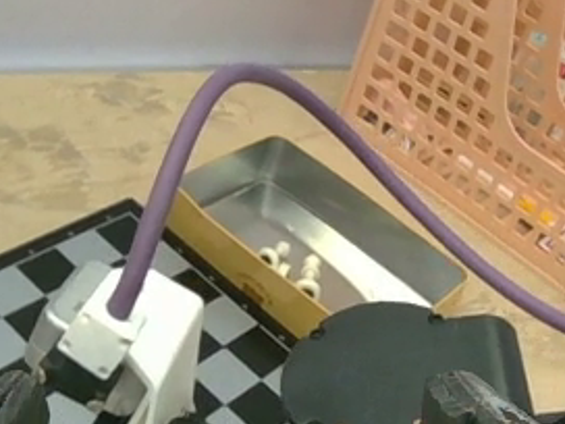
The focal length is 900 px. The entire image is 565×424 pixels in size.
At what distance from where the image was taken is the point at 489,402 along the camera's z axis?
0.420 feet

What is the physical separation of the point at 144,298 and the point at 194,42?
1.897ft

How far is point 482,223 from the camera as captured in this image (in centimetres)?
72.9

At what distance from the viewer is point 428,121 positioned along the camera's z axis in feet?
2.41

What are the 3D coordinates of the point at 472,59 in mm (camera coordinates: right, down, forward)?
(146, -117, 687)

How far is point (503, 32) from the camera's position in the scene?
25.95 inches

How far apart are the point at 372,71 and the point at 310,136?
77mm

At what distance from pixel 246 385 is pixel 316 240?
168 millimetres

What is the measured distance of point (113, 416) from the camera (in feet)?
1.04

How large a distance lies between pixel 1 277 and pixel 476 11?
0.39 m

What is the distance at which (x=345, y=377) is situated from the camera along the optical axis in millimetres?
249

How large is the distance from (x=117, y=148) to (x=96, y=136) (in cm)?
2.1

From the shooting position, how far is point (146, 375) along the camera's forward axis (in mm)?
274

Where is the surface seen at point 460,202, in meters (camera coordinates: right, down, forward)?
(0.147, -0.007, 0.737)

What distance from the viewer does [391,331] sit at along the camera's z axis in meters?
0.26

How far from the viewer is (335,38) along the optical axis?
0.90 metres

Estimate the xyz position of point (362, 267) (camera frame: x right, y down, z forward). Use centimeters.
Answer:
(5.9, 4.1, 65.8)
